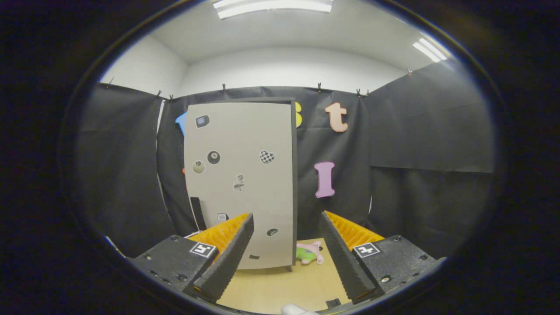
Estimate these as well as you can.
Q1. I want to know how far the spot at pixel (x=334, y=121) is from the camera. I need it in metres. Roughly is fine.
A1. It's roughly 1.02 m from the lens.

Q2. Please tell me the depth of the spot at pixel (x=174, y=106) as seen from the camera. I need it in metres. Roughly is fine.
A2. Looks like 0.92 m.

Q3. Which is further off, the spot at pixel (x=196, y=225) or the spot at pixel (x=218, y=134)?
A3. That would be the spot at pixel (x=196, y=225).

